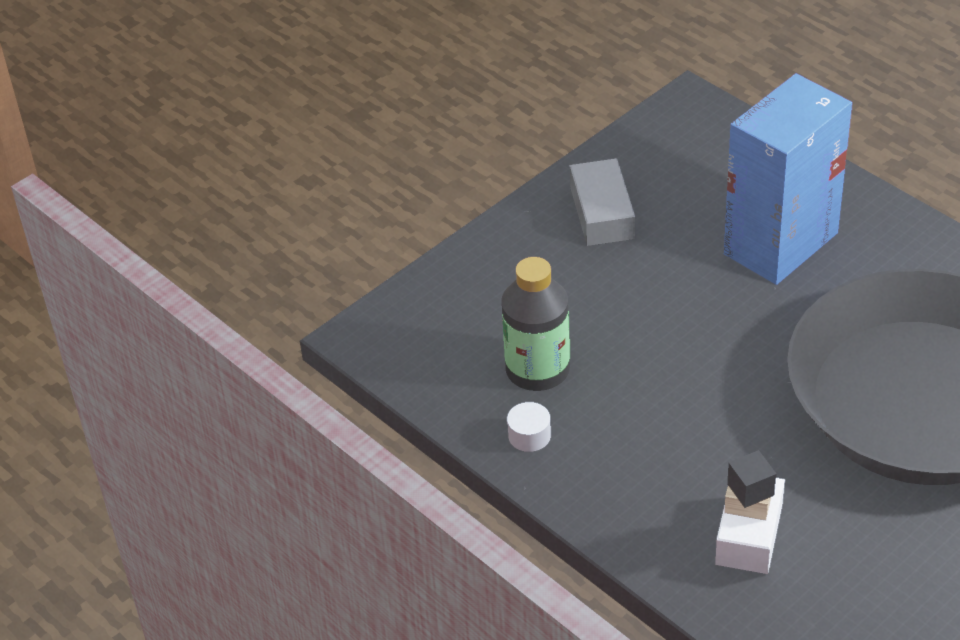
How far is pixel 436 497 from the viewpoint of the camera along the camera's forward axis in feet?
4.107

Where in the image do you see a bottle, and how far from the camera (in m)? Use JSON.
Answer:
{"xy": [535, 327], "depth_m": 1.702}

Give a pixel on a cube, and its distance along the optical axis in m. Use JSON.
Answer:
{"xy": [751, 479], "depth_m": 1.568}

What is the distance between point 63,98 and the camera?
11.747 ft

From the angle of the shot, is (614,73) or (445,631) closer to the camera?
(445,631)

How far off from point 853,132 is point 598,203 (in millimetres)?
1627

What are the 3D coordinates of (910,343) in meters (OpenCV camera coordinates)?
(0.388, 0.021, 1.772)

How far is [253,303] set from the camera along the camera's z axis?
3186 millimetres

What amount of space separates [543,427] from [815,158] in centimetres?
34.9

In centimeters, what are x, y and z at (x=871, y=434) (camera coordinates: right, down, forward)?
(33.8, 9.9, 170.0)

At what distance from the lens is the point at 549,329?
5.602ft

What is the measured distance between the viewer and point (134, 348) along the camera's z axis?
1475 mm

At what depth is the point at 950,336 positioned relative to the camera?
5.826ft

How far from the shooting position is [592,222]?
186.6 centimetres

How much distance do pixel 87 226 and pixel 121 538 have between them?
424 millimetres

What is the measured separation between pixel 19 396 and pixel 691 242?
59.56 inches

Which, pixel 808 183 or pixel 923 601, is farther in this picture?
pixel 808 183

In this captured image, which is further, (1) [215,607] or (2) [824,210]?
(2) [824,210]

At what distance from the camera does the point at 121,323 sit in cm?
146.6
